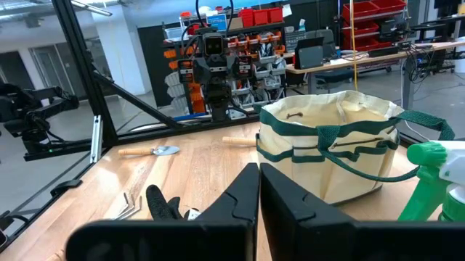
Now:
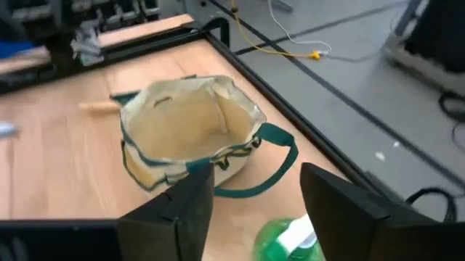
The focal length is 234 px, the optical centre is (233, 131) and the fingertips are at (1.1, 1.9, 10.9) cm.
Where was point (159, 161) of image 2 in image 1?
[292, 123]
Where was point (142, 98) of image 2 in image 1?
[279, 105]
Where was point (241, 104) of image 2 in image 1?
[373, 109]
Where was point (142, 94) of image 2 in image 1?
[279, 102]
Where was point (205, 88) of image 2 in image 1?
[335, 105]
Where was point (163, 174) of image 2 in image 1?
[291, 146]
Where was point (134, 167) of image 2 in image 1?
[264, 146]
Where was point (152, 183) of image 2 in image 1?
[280, 152]
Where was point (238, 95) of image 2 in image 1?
[370, 102]
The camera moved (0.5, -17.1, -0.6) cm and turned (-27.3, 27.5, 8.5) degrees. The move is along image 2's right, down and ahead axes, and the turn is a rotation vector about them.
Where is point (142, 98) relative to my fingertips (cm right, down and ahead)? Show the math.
Match in image 1: (279, 105)
Lens distortion: small
Without the rotation = (279, 105) rotated by (27.3, -27.5, -8.5) degrees = (144, -29)
Parallax in y = -29 − 98 = -127 px
Pixels from centre = -29 − 131 = -160 px
Depth = (focal length × move down − pixels from centre × move ahead) ÷ parallax = (234 × (-17.1) − (-160) × (-0.6)) ÷ (-127) = (-4001.4 − 96) ÷ (-127) = -4097.4 ÷ (-127) = 32.3 cm
Right of the camera = (x − centre x) × depth ÷ focal length = (142 − 233) × 32.3 ÷ 234 = -12.6 cm
Down from the camera = (y − centre y) × depth ÷ focal length = (98 − 131) × 32.3 ÷ 234 = -4.6 cm
Offset = (right, down, depth) − fingertips = (-12.6, -4.6, 32.3) − (1.1, 1.9, 10.9) = (-13.7, -6.5, 21.4) cm
Between the fingers? no
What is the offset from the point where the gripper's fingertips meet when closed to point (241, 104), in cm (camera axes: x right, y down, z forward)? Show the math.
Match in image 1: (373, 109)
Lens distortion: small
Without the rotation = (373, 109) rotated by (27.3, -27.5, -8.5) degrees = (244, -21)
Parallax in y = -21 − 104 = -125 px
Pixels from centre = -21 − 131 = -152 px
Depth = (focal length × move down − pixels from centre × move ahead) ÷ parallax = (234 × (-17.1) − (-152) × (-0.6)) ÷ (-125) = (-4001.4 − 91.2) ÷ (-125) = -4092.6 ÷ (-125) = 32.7 cm
Right of the camera = (x − centre x) × depth ÷ focal length = (241 − 233) × 32.7 ÷ 234 = 1.1 cm
Down from the camera = (y − centre y) × depth ÷ focal length = (104 − 131) × 32.7 ÷ 234 = -3.8 cm
Offset = (right, down, depth) − fingertips = (1.1, -3.8, 32.7) − (1.1, 1.9, 10.9) = (0.0, -5.7, 21.8) cm
Between the fingers? no
